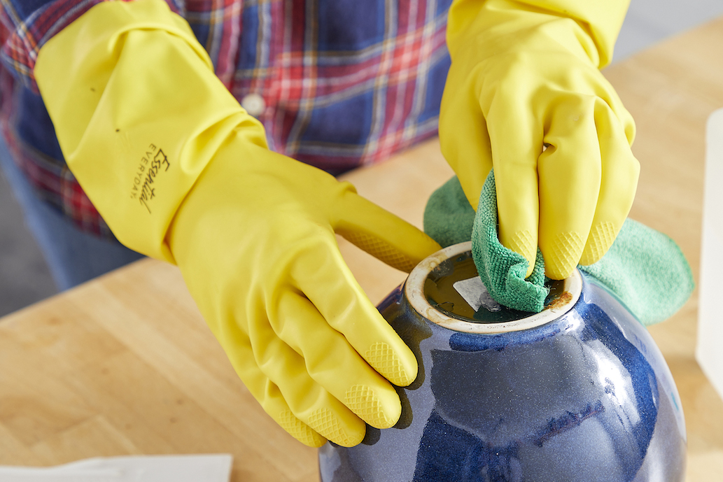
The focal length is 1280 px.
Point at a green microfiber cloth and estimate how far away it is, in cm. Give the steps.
Position in the image: (617, 269)
Opposite edges: (423, 224), (693, 289)
Size in the image = √((693 - 423)² + (289 - 224)²) = 278 px
Actual size ≈ 13.3 cm
Distance = focal length · actual size / size in the image = 1280 · 13.3 / 278 = 61.2 cm
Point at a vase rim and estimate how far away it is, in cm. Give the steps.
Position in the image: (483, 328)
Opposite edges: (404, 287), (568, 310)
Size in the image = √((568 - 404)² + (310 - 287)²) = 166 px
Actual size ≈ 7.0 cm
Distance = focal length · actual size / size in the image = 1280 · 7.0 / 166 = 54.0 cm
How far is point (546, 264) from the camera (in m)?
0.560
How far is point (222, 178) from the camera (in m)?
0.635
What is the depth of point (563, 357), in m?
0.520
